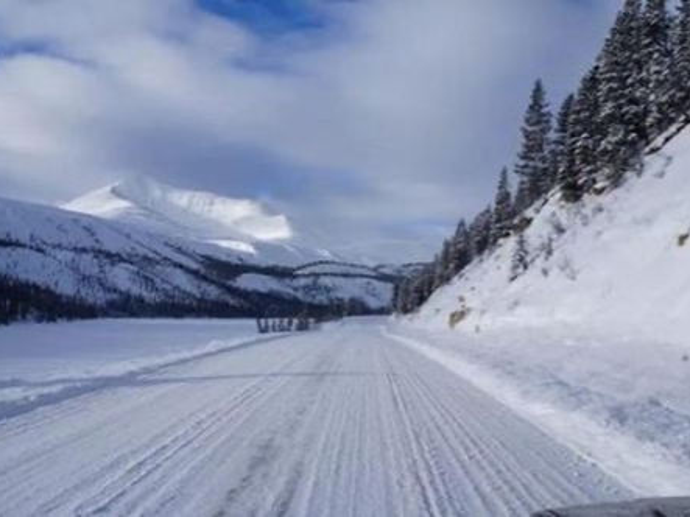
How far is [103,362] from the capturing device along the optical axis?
127ft

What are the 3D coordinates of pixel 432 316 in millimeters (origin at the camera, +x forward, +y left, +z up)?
(76518, -7744, -5189)

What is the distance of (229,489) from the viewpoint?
25.0ft

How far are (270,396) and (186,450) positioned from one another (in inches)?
246

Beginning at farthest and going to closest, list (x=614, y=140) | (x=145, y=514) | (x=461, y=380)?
(x=614, y=140)
(x=461, y=380)
(x=145, y=514)

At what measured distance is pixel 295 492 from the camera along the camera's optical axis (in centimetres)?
746

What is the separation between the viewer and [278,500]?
23.5 feet

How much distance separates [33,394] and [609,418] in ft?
34.8

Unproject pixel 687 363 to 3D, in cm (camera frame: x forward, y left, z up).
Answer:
(1632, -647, -199)

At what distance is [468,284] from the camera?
71.9 m

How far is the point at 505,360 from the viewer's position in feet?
79.5

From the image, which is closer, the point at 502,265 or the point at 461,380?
the point at 461,380

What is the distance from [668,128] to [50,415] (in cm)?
3769

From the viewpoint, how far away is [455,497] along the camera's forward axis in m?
7.38

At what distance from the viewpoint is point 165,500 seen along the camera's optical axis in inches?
281

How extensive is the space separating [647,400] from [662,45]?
1685 inches

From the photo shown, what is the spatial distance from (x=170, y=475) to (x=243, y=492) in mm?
1093

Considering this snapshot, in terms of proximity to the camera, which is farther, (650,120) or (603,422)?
(650,120)

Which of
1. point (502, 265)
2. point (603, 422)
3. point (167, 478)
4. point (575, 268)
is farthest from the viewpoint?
point (502, 265)

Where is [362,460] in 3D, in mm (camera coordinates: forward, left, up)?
(9166, -182, -2148)

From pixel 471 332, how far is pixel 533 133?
3359cm

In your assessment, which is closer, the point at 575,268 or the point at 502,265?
the point at 575,268

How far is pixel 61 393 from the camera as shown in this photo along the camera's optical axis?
17.0 meters
